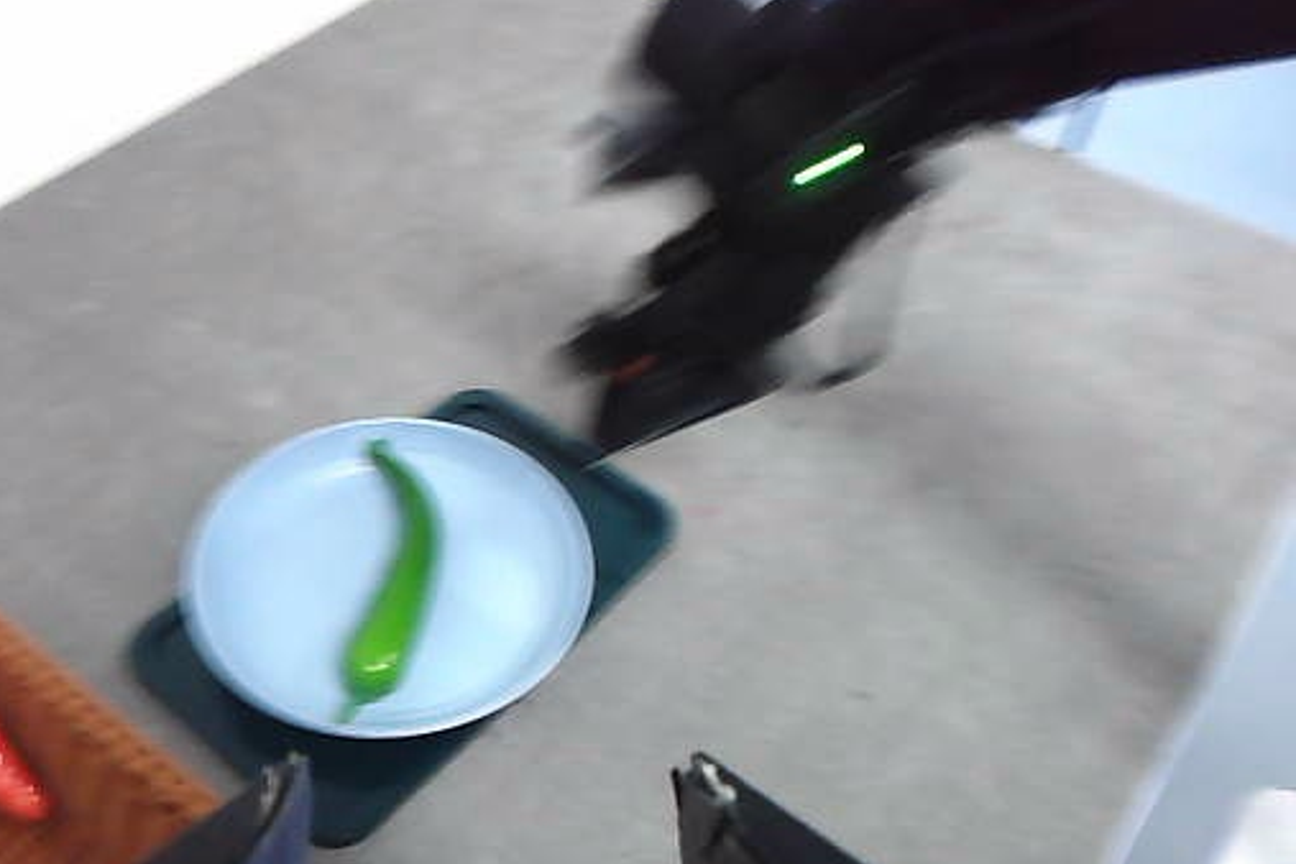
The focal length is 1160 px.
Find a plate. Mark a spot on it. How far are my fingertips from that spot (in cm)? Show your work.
Where the fingertips would meet: at (506, 840), depth: about 12.3 cm
Plate: at (287, 558), depth: about 61.5 cm
Ahead = object depth - fingertip depth = 61.5 - 12.3 = 49.2 cm
Right of the fingertips: about -11.2 cm
Down from the fingertips: about -3.1 cm
Total distance = sqrt(ahead^2 + right^2 + down^2) = sqrt(49.2^2 + (-11.2)^2 + (-3.1)^2) = 50.6 cm
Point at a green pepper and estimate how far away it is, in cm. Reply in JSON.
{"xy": [379, 650], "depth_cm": 55.5}
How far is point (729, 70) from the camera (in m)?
0.40
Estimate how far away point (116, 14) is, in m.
0.80
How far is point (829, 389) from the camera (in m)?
0.71
